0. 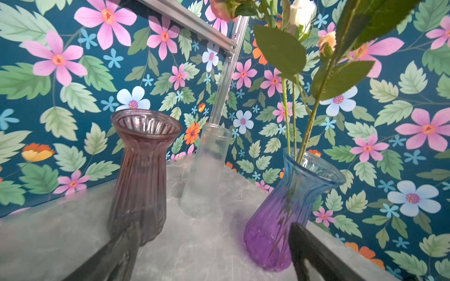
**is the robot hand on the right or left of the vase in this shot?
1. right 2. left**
2

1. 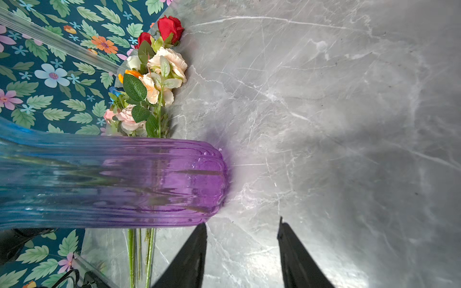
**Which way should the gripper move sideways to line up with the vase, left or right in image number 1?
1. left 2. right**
1

